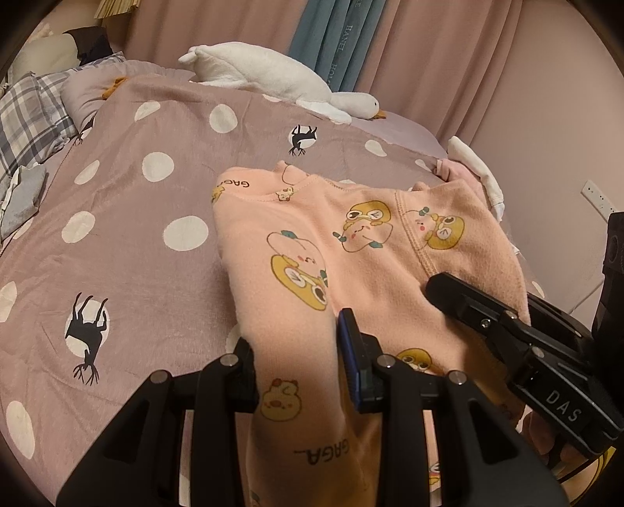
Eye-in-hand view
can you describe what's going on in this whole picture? a peach garment with cartoon prints is being held up by black grippers in front of a bed. the bed has a mauve cover with pale dots and black deer, and a white plush bird lies on it near the back. behind it are pinkish curtains with a blue-green strip between them.
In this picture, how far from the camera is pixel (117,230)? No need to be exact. 26 centimeters
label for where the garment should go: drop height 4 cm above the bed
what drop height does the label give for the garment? 4 cm
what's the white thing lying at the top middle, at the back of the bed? a plush bird, like a goose
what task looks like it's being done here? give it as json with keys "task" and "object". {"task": "handling a garment over a bed, possibly to fold it", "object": "peach garment with cartoon prints"}
